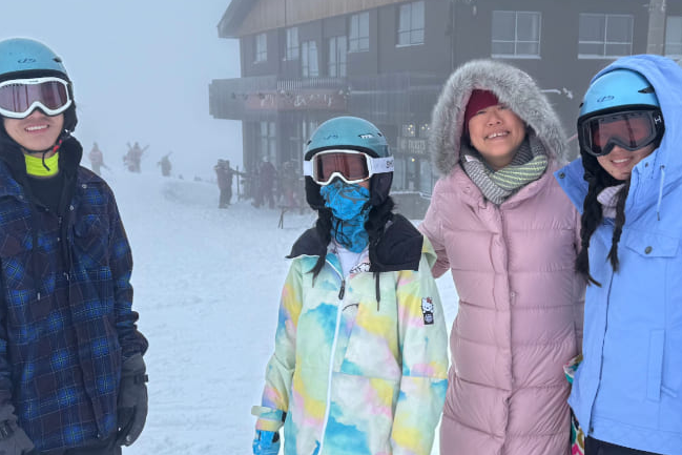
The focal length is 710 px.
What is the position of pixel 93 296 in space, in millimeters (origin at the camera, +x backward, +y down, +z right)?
(-2576, 250, -889)

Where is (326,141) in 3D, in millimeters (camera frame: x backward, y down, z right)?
(-2546, -309, -51)

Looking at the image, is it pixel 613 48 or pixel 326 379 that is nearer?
pixel 326 379

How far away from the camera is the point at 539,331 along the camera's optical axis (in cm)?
251

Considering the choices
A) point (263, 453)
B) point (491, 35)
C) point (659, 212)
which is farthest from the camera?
point (491, 35)

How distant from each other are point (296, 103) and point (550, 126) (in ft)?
60.4

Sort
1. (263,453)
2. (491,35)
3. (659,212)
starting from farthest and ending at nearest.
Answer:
(491,35) > (263,453) > (659,212)

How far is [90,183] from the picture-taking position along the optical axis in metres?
2.65

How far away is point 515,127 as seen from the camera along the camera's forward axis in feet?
8.71

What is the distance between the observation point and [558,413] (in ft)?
8.27

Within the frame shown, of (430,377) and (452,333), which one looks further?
(452,333)

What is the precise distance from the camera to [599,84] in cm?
231

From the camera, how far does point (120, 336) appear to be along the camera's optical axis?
8.98 feet

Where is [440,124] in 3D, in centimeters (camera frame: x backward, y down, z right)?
(-278, -41, 40)

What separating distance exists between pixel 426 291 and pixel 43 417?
1362mm

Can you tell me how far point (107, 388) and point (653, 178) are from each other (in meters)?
2.00

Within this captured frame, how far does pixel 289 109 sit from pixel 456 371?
18.7 meters

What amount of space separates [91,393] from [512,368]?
150cm

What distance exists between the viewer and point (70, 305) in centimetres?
251

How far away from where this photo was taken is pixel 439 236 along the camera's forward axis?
2.78 metres

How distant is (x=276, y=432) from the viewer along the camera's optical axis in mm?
2609

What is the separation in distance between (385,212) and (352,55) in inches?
782

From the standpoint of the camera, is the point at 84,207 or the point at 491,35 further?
the point at 491,35
